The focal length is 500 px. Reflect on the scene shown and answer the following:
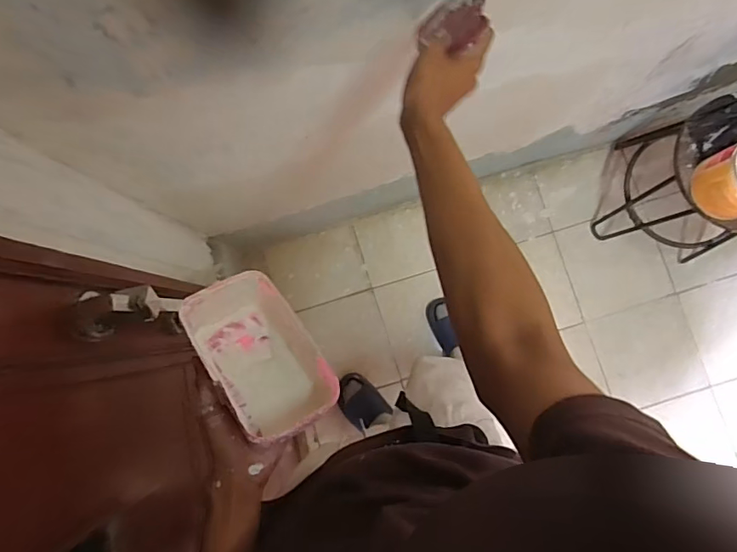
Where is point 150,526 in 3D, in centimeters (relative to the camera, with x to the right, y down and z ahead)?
(-22.5, 25.9, 51.5)

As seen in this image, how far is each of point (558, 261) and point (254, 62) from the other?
1220 millimetres

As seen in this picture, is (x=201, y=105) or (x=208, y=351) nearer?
(x=208, y=351)

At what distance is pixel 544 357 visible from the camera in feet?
1.25

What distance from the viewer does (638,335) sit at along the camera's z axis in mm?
1456

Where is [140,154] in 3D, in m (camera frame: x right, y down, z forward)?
(-0.358, -0.190, 0.785)

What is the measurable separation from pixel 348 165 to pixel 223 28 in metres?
0.62

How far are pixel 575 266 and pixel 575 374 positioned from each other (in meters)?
1.29

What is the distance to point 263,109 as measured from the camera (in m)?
0.78

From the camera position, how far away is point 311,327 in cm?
162.5

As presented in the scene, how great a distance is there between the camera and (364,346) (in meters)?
1.58

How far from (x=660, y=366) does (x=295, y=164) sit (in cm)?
119.2

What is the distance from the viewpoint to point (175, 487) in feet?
1.83

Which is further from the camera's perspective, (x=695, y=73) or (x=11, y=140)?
(x=695, y=73)

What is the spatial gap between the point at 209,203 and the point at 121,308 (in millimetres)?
657

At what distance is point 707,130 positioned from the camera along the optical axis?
1119 mm

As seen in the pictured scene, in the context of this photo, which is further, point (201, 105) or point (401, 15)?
point (201, 105)

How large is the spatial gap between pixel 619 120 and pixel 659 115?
0.15 m

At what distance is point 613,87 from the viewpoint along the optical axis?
1.08 metres

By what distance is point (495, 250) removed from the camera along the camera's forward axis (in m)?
0.45

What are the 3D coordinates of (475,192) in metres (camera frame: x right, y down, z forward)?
(0.099, -0.078, 0.463)

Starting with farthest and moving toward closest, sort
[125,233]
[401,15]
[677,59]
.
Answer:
1. [677,59]
2. [125,233]
3. [401,15]

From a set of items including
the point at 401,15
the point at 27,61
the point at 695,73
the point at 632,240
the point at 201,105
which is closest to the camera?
the point at 27,61
